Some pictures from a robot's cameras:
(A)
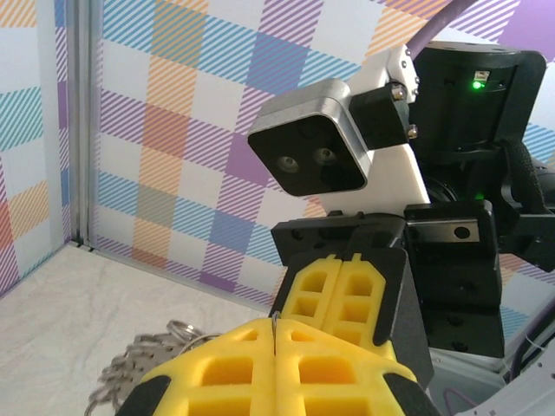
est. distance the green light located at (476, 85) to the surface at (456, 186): 6 cm
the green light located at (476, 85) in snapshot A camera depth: 17 cm
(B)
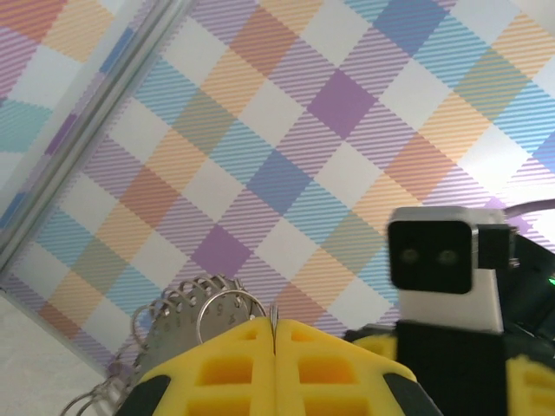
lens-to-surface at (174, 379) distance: 6 cm
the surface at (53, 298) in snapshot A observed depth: 62 cm
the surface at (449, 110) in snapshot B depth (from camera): 58 cm
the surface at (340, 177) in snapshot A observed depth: 14 cm
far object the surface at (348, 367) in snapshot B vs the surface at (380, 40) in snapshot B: The surface at (380, 40) in snapshot B
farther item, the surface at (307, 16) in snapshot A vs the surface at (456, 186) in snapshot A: The surface at (307, 16) in snapshot A
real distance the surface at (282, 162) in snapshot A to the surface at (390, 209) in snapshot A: 6 cm
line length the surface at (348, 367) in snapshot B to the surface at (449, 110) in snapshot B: 62 cm
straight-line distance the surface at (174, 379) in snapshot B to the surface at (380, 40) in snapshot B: 64 cm
